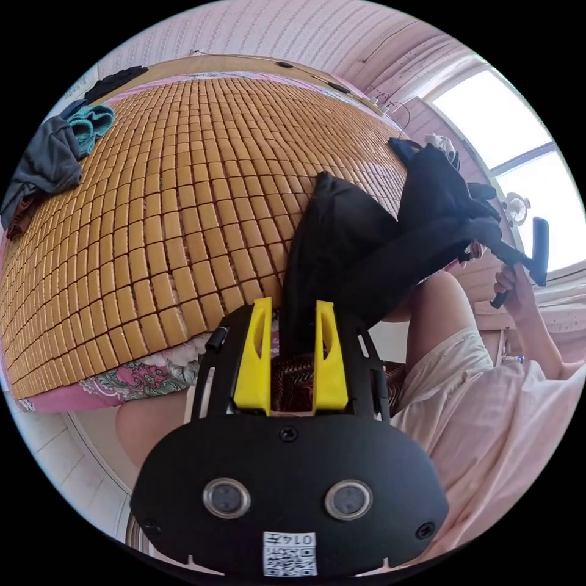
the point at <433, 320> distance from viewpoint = 0.409 metres
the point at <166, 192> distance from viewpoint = 0.203 metres
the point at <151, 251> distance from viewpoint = 0.187 metres
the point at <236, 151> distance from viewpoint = 0.264 metres
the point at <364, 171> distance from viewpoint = 0.417 metres
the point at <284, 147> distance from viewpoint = 0.317 metres
